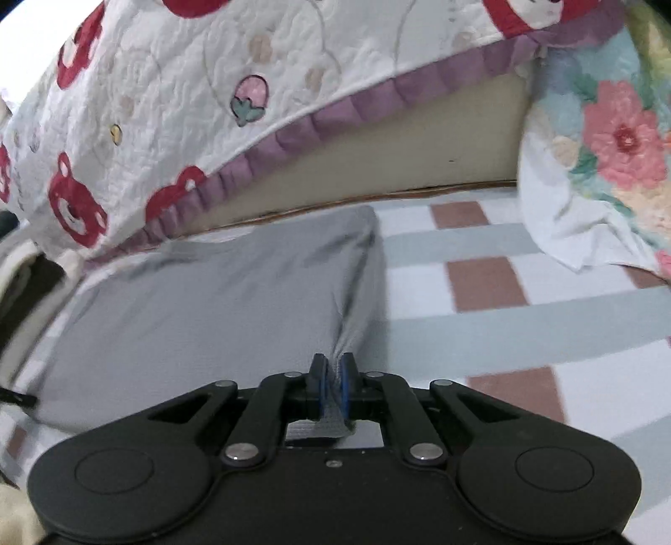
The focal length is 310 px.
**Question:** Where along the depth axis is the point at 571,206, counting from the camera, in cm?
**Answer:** 22.7

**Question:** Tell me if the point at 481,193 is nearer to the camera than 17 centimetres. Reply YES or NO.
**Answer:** NO

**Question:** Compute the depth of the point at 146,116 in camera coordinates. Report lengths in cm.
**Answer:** 38.6

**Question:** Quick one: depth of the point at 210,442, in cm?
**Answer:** 6.5

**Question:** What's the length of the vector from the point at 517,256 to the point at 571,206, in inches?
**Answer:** 4.0

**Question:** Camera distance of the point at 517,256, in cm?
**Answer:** 21.1

